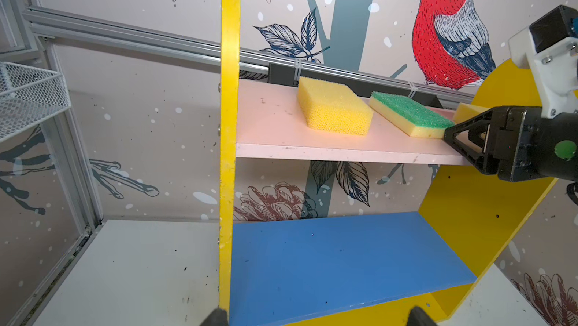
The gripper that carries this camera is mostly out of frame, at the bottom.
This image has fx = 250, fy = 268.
- how far to the green-topped sponge from gripper tips in each direction
Answer in cm. Use a full sentence.
- To bring the fingertips to the green-topped sponge, the gripper must move 13.0 centimetres right, 0.7 centimetres up and 25.3 centimetres forward.
- What distance lies between the blue board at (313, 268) and the tips of the gripper? Answer in cm. Use a full sentence.
- From the fingertips, the distance to the blue board comes to 37.1 centimetres.
